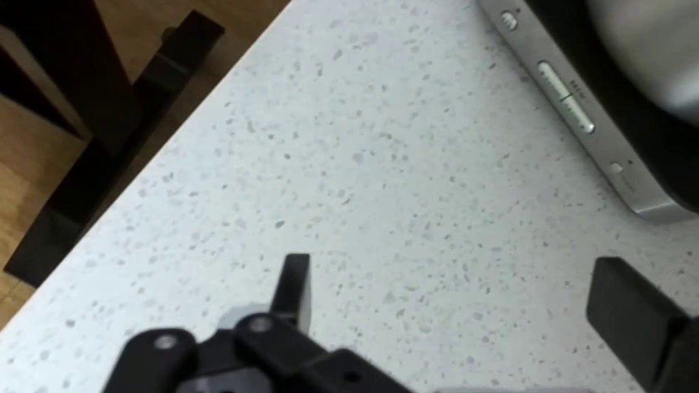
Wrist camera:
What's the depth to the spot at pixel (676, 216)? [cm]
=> Roughly 24.7 cm.
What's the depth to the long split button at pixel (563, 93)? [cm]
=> Roughly 25.2 cm.
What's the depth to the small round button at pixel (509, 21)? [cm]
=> Roughly 25.3 cm.
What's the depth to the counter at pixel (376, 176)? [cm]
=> Roughly 24.5 cm.
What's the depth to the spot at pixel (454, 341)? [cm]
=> Roughly 23.6 cm.
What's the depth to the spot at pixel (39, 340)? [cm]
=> Roughly 20.2 cm.
